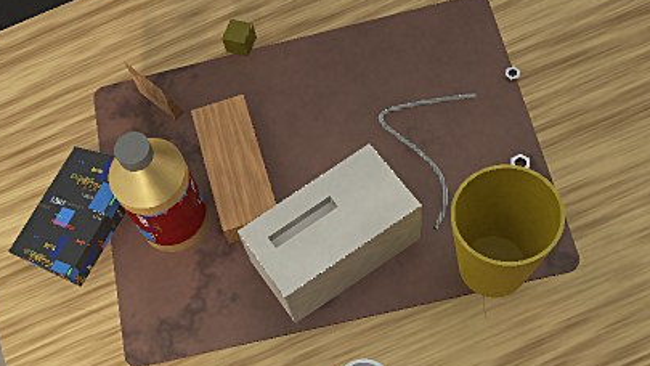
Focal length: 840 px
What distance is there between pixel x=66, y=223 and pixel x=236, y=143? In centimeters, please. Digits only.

18.1

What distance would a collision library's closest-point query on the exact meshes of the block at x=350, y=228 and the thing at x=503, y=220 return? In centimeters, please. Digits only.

3.1

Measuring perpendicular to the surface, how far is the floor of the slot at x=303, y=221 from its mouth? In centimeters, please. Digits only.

1.1

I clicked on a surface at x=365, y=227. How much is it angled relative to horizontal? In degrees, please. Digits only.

0

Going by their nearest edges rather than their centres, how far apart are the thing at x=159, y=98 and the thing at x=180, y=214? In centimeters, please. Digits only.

7.6

